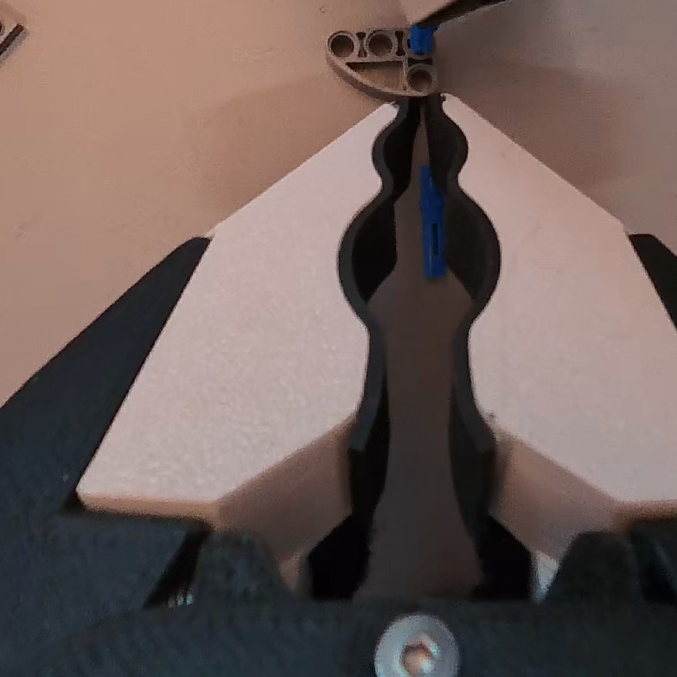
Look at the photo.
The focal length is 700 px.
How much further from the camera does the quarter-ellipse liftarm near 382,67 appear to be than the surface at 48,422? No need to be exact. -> Around 67 mm
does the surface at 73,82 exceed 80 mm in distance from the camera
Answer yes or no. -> Yes
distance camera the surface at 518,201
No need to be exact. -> Around 97 mm
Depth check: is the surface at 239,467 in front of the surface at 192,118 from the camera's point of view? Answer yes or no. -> Yes
